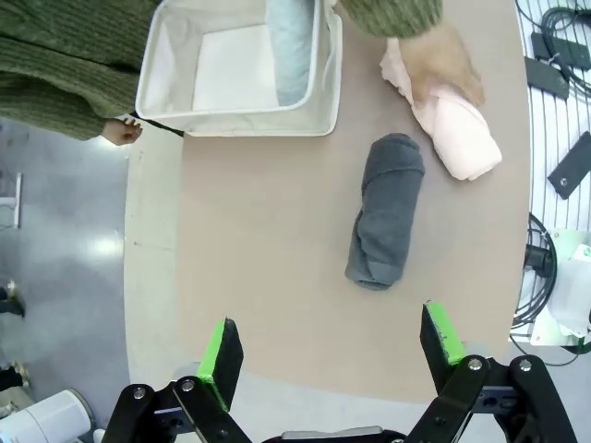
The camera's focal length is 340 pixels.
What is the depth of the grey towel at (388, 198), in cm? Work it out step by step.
True span ≈ 20.8 cm
Endpoints: (371, 288), (401, 134)
Span in pixels = √((401 - 371)² + (288 - 134)²) = 157 px
Distance = focal length · true span / span in pixels = 340 · 20.8 / 157 = 45.0 cm
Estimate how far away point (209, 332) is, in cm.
59.0
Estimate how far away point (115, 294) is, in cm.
183.4
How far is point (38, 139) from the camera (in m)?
2.108
